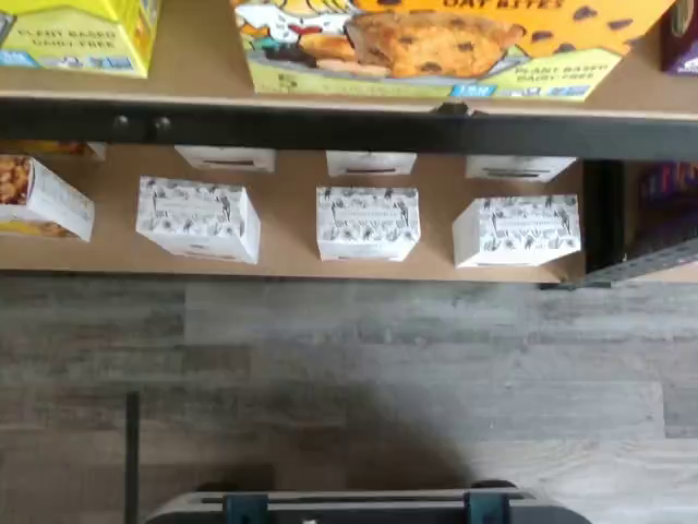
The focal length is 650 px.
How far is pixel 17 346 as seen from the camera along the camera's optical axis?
991mm

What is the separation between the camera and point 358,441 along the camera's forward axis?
0.989 metres

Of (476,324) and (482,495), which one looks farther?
(476,324)

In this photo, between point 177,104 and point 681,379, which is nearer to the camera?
point 177,104

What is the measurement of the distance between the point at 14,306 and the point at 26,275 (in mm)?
49

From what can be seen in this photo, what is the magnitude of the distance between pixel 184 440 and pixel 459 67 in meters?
0.842

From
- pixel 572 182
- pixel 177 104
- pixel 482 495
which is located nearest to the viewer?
pixel 177 104

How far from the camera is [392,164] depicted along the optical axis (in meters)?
0.898

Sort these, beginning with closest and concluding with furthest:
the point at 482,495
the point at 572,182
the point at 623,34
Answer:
1. the point at 623,34
2. the point at 482,495
3. the point at 572,182

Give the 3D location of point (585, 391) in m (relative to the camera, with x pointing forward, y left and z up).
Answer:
(1.010, -0.347, -0.179)

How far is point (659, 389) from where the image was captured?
3.325 feet

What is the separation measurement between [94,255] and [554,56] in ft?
2.667

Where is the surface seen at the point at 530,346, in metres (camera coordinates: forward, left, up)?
(1.016, -0.266, -0.112)

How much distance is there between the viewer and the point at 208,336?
3.290ft

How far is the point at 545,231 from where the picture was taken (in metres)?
0.779

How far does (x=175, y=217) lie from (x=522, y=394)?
0.581 meters

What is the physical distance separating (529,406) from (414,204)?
41.3cm

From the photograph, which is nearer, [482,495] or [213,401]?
[482,495]

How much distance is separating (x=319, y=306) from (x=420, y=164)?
0.867 ft

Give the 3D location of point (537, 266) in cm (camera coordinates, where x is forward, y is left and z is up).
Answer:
(96.2, -26.1, 1.0)

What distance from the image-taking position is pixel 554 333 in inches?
40.12

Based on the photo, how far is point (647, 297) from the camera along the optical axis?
103.0cm

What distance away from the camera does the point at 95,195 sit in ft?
3.094
